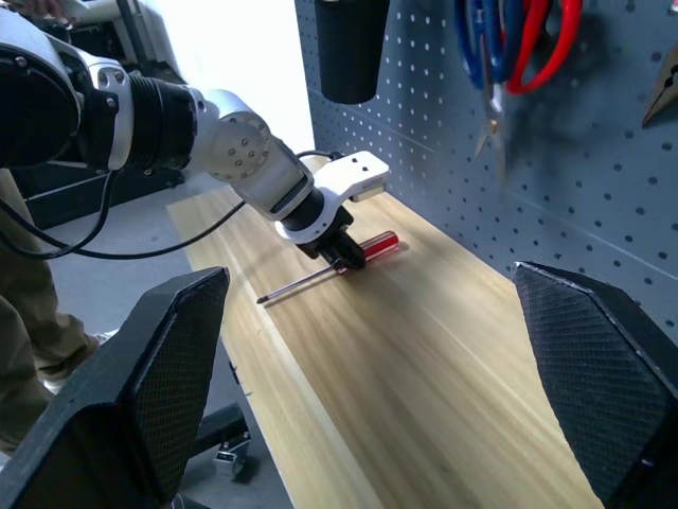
<question>Measure how far pixel (65, 74) and pixel (379, 374) are from each other. In cm, please. Round it.</question>
<answer>31 cm</answer>
<question>From the camera, how far is pixel (629, 203) (cm)? Round it.</question>
<answer>30 cm</answer>
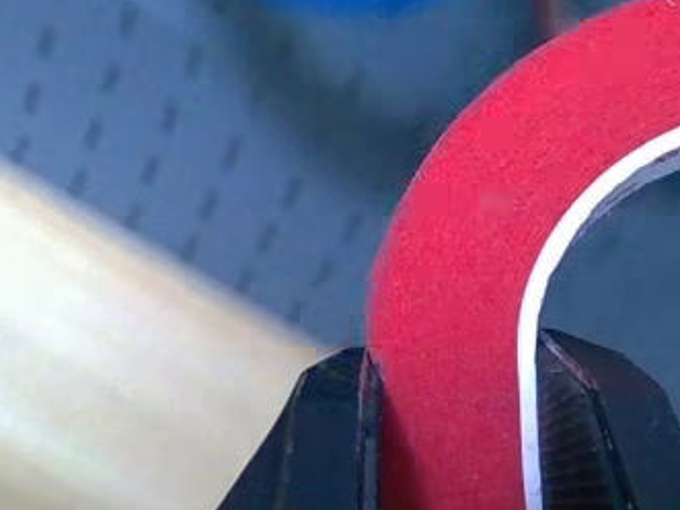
<question>Measure how far pixel (329, 494) and pixel (142, 66) are from each other. In cm, please. Round it.</question>
<answer>23 cm</answer>
<question>From the camera, how far is pixel (177, 149) (cm)? Round it.</question>
<answer>29 cm</answer>
